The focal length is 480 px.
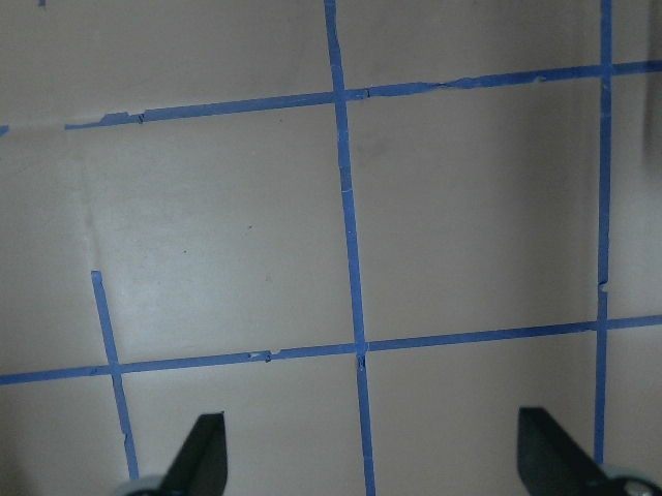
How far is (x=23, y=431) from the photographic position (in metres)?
0.493

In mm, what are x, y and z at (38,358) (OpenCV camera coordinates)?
(-293, 110, 477)

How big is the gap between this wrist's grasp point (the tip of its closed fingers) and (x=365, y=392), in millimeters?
338

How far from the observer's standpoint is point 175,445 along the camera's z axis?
49.8cm

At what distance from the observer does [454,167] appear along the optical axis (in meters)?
0.442

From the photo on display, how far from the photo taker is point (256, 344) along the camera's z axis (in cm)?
47.5

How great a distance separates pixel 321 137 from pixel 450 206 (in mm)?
135

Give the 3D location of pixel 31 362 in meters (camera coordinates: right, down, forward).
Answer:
(-0.301, 0.114, 0.478)

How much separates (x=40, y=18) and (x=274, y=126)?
0.727 ft

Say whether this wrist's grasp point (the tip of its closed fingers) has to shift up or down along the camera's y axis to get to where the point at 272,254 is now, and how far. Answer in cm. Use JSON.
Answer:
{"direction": "up", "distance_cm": 5.1}

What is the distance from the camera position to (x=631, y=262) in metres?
0.459

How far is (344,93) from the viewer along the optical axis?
1.406 feet

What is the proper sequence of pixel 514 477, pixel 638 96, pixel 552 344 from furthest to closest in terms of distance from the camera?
pixel 514 477 > pixel 552 344 > pixel 638 96

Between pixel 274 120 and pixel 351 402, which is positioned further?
pixel 351 402

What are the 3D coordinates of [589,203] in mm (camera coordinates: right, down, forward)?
(239, -42, 448)

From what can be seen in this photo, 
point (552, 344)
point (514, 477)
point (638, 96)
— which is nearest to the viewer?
point (638, 96)

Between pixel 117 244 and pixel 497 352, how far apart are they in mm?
383

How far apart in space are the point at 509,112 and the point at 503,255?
0.132 m

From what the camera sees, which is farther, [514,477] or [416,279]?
[514,477]

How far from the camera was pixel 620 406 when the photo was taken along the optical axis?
1.607ft

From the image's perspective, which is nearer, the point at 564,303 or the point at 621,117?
the point at 621,117

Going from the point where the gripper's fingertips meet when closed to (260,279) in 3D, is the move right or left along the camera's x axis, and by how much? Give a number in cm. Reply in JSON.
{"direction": "left", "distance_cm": 8.2}

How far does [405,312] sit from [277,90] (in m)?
0.240

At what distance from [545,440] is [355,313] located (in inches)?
13.61

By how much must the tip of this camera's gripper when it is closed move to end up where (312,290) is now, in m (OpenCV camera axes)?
(-0.031, -0.016, 0.304)

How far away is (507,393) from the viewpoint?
0.487 meters

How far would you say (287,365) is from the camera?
1.575ft
